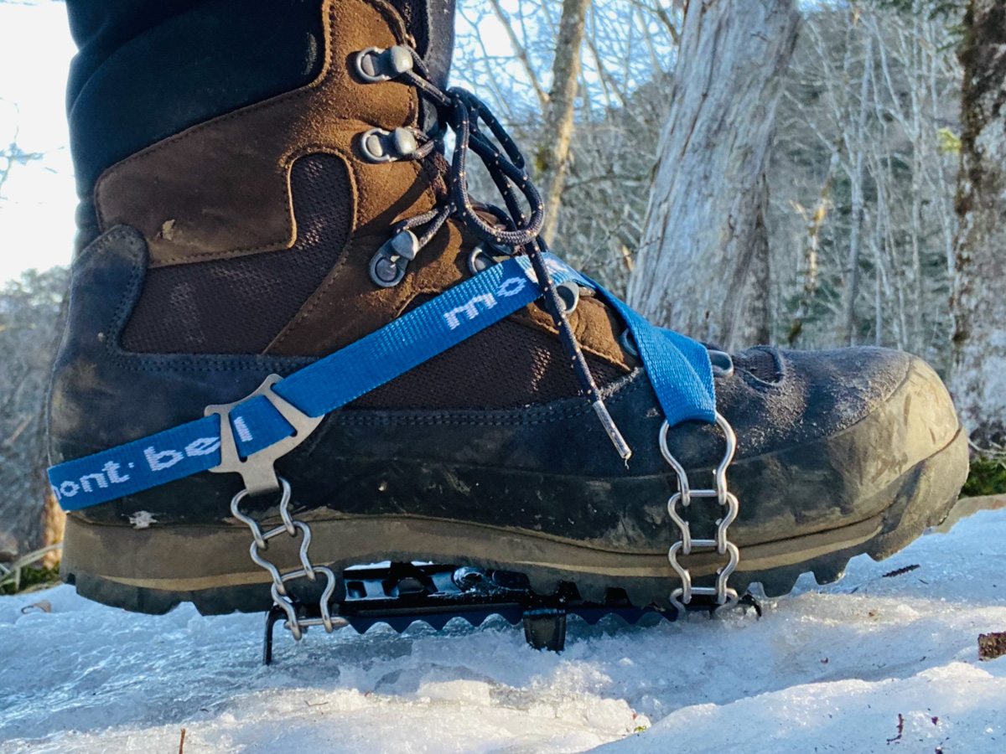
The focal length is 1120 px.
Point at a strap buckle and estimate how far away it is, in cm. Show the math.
Location: (267, 456)
Edge pixels: (240, 473), (282, 378)
Size in pixels = √((282 − 240)² + (473 − 378)²) = 104 px
Physical size ≈ 3.4 cm
Distance from the camera = focal length × physical size / size in pixels = 1120 × 3.4 / 104 = 36.6 cm
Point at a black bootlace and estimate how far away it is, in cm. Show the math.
Location: (506, 220)
Edge pixels: (409, 49), (630, 456)
Size in pixels = √((630 − 409)² + (456 − 49)²) = 463 px
Physical size ≈ 16.1 cm
Distance from the camera = focal length × physical size / size in pixels = 1120 × 16.1 / 463 = 38.9 cm
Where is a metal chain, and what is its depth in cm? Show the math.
Location: (686, 533)
Edge pixels: (716, 412), (716, 609)
Size in pixels = 609 − 412 = 197 px
Physical size ≈ 6.4 cm
Distance from the camera = focal length × physical size / size in pixels = 1120 × 6.4 / 197 = 36.4 cm
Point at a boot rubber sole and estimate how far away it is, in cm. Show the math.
Location: (456, 542)
Edge pixels: (61, 570), (941, 521)
Size in pixels = √((941 − 61)² + (570 − 521)²) = 881 px
Physical size ≈ 29.6 cm
Distance from the camera = focal length × physical size / size in pixels = 1120 × 29.6 / 881 = 37.6 cm
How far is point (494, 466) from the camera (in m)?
0.38
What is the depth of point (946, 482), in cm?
38.7
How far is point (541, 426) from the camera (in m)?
0.38
